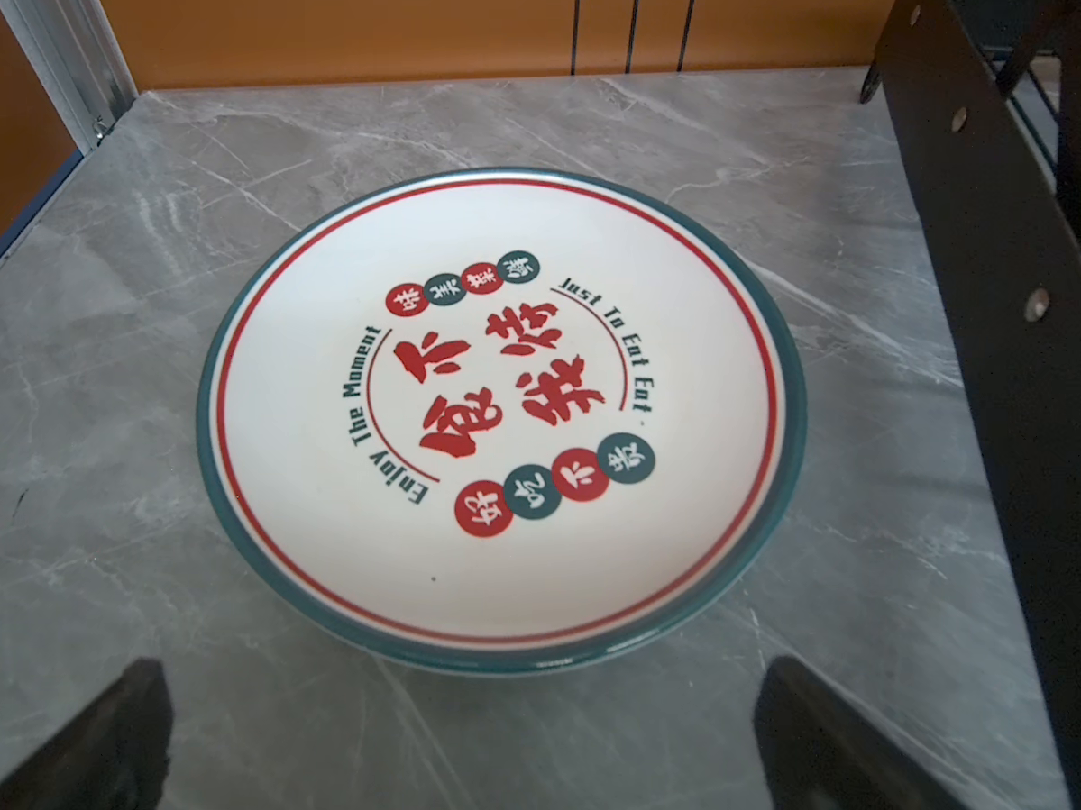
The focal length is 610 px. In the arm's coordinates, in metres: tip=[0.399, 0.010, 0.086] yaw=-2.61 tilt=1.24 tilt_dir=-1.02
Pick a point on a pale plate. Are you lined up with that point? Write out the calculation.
Pale plate: pixel (503, 400)
Going straight down, the gripper lands at: (477, 800)
Offset right in the image ≈ 0.012 m
Offset up in the image ≈ 0.111 m
Image right, in the arm's axes = (cos(yaw), sin(yaw)) = (cos(-2.61), sin(-2.61)) = (-0.862, -0.507)
Image up, in the arm's axes = (-sin(yaw), cos(yaw)) = (0.507, -0.862)
Move = offset right × image right + offset up × image up = 0.012 × (-0.862, -0.507) + 0.111 × (0.507, -0.862) = (0.046, -0.102) m
Goal = tip + move = (0.399, 0.010) + (0.046, -0.102) = (0.445, -0.092) m
Length of the move = √(0.046² + (-0.102)²) = 0.112 m
Lined up (within 0.02 m)? 0.112 ≥ 0.02, so no
